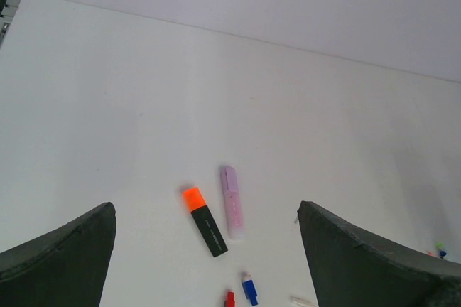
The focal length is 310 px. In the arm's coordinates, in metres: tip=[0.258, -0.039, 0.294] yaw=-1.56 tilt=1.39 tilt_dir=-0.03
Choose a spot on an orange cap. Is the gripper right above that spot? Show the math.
Orange cap: at (192, 195)
Going straight down, the gripper lands at: (152, 290)
Offset right in the image ≈ 0.044 m
Offset up in the image ≈ 0.133 m
Image right, in the arm's axes = (cos(yaw), sin(yaw)) = (cos(-1.56), sin(-1.56)) = (0.011, -1.000)
Image up, in the arm's axes = (-sin(yaw), cos(yaw)) = (1.000, 0.011)
Move = offset right × image right + offset up × image up = 0.044 × (0.011, -1.000) + 0.133 × (1.000, 0.011) = (0.133, -0.043) m
New position = tip + move = (0.258, -0.039) + (0.133, -0.043) = (0.391, -0.082) m
Length of the move = √(0.133² + (-0.043)²) = 0.140 m
Lined up (within 0.02 m)? 0.140 ≥ 0.02, so no
